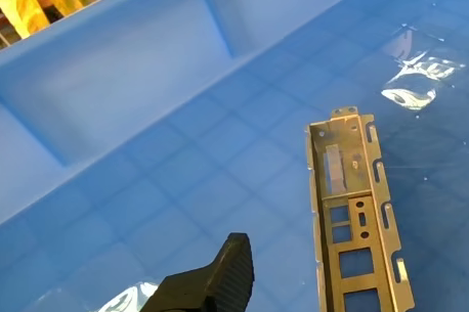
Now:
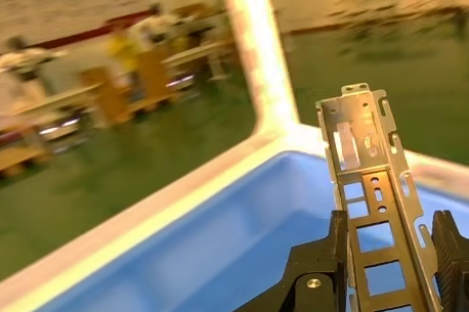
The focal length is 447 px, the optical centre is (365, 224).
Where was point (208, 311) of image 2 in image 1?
[303, 73]
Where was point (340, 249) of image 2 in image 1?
on the gripper
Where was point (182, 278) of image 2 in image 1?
[271, 33]
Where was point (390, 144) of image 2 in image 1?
moved
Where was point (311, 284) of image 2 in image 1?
on the gripper
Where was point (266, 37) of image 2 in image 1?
out of view
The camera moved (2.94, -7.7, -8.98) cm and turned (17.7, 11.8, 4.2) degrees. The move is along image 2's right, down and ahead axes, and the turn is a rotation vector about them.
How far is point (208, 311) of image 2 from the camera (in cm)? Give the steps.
Same point in image 1: (303, 73)
Lens distortion: small
With the camera's turn undone = (303, 73) rotated by (-17.7, -11.8, -4.2) degrees = (204, 221)
Shift in y = 221 − 311 = -90 px
Pixels from centre = 221 − 224 = -3 px
Depth = (focal length × move down − pixels from centre × move ahead) / shift = (447 × (-7.7) − (-3) × (-8.98)) / (-90) = (-3441.9 − 26.94) / (-90) = -3468.84 / (-90) = 38.5 cm
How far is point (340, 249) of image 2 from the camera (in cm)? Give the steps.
Same point in image 1: it moves with the camera, so can't triangulate
Depth ≈ 14.0 cm
